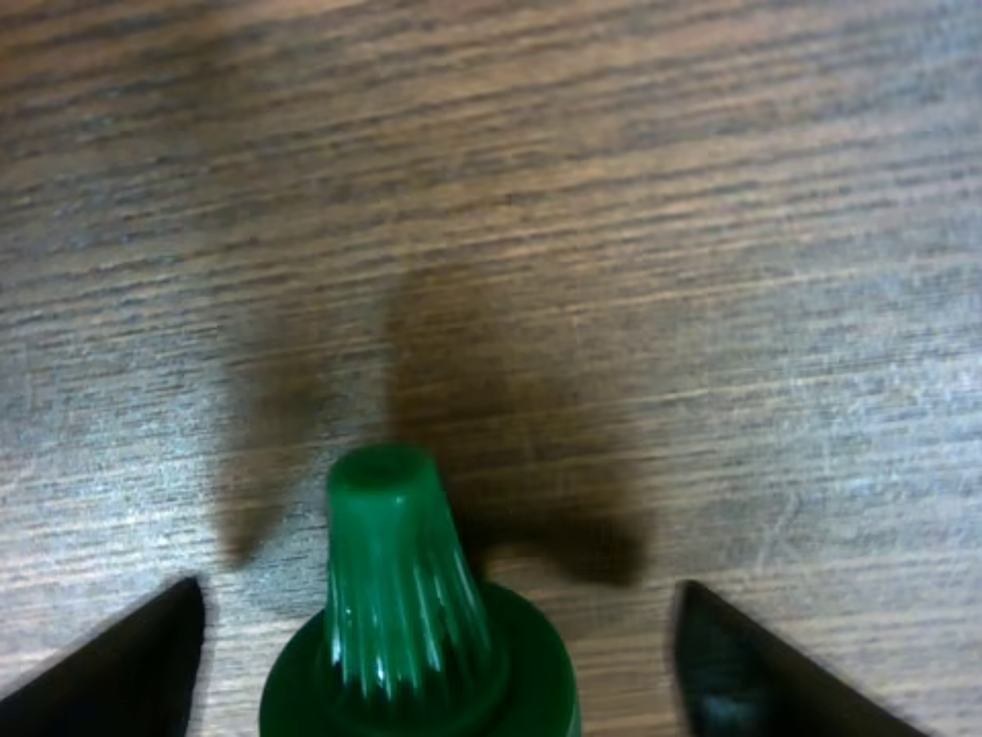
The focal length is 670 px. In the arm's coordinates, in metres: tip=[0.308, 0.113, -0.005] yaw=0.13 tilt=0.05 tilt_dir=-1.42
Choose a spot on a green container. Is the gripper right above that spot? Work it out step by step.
Green container: pixel (430, 658)
Spot straight below the gripper: (438, 610)
Error right in the image ≈ -0.001 m
Error up in the image ≈ 0.007 m (measured in the arm's xy plane; from this camera angle, the point appears below the landing spot)
Image right, in the arm's axes = (cos(yaw), sin(yaw)) = (cos(0.13), sin(0.13)) = (0.992, 0.130)
Image up, in the arm's axes = (-sin(yaw), cos(yaw)) = (-0.130, 0.992)
Move = error right · image right + error up · image up = -0.001 · (0.992, 0.130) + 0.007 · (-0.130, 0.992) = (-0.002, 0.007) m
Goal = tip + move = (0.308, 0.113) + (-0.002, 0.007) = (0.306, 0.120) m
Distance to move = √((-0.002)² + 0.007²) = 0.007 m
Lined up (within 0.02 m)? 0.007 < 0.02, so yes
